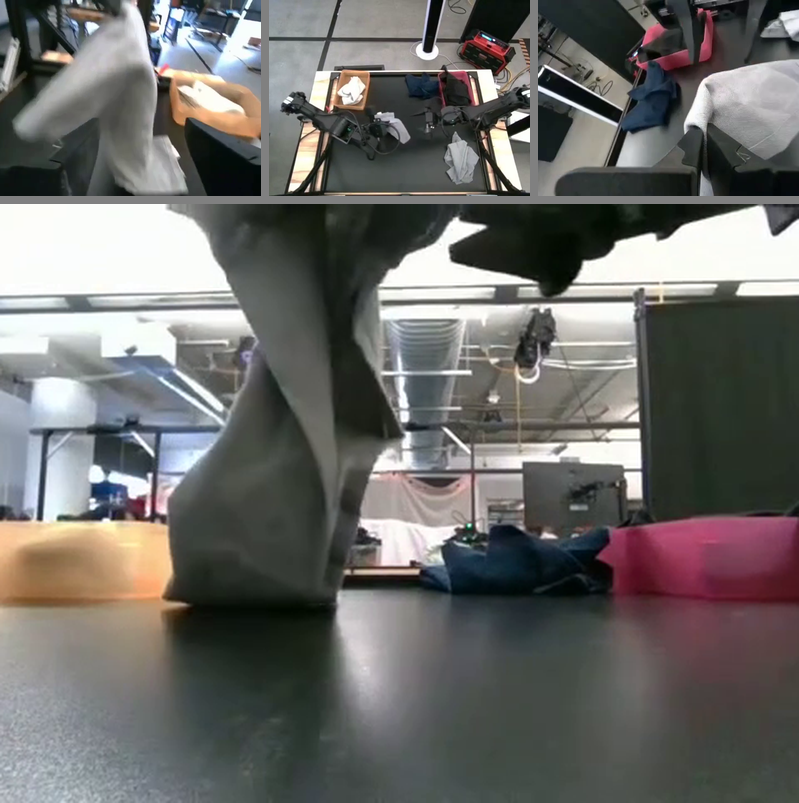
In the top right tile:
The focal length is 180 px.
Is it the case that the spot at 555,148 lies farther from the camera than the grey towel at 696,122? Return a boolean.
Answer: True
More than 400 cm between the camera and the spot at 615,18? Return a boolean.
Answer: False
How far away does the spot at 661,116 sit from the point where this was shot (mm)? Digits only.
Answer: 495
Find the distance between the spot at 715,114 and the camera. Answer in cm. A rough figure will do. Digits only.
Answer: 12
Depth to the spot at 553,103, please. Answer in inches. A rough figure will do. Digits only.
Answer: 102
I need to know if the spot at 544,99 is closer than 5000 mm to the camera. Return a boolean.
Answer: True
